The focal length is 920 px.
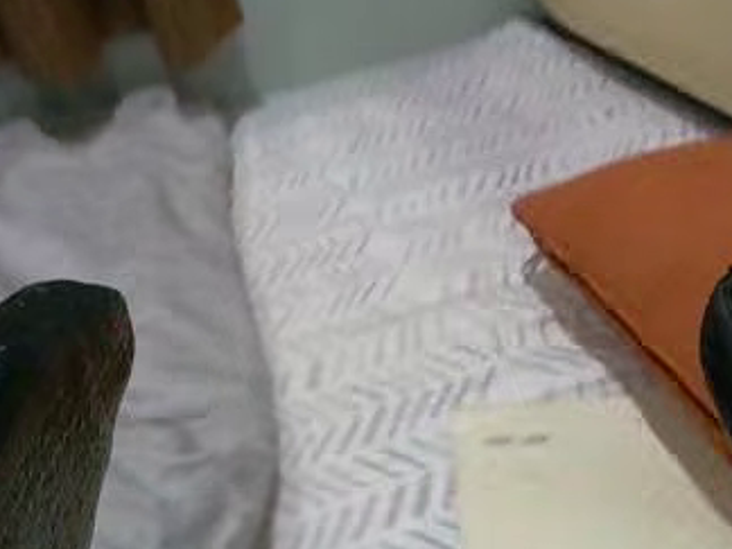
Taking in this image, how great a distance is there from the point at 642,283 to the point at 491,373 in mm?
133

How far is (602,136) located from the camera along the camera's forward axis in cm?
84.2

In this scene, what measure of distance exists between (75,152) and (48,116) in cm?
8.9

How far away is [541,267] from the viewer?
694 millimetres

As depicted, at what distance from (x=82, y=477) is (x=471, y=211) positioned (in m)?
0.706

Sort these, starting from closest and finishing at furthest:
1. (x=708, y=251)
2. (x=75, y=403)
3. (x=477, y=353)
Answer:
(x=75, y=403) → (x=708, y=251) → (x=477, y=353)

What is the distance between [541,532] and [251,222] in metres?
0.434

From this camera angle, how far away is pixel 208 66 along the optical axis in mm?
1028

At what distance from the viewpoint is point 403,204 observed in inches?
31.93

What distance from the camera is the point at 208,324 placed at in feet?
2.212

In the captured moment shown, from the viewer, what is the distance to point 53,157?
0.925m

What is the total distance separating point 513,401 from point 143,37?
611mm

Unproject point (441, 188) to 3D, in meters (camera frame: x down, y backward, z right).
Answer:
(-0.079, -0.820, 0.068)

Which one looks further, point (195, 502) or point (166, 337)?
point (166, 337)

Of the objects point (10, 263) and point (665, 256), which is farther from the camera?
point (10, 263)

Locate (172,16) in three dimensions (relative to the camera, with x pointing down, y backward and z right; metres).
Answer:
(-0.254, -0.881, -0.190)

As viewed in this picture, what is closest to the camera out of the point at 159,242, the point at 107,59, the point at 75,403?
the point at 75,403

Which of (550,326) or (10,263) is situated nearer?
(550,326)

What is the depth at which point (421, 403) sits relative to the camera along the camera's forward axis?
598 mm

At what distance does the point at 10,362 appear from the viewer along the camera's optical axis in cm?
7.6

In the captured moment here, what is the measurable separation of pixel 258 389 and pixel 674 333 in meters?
0.276

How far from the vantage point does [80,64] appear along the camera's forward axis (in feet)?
2.960

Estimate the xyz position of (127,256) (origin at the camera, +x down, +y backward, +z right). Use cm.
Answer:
(-1.6, -75.7, -19.9)
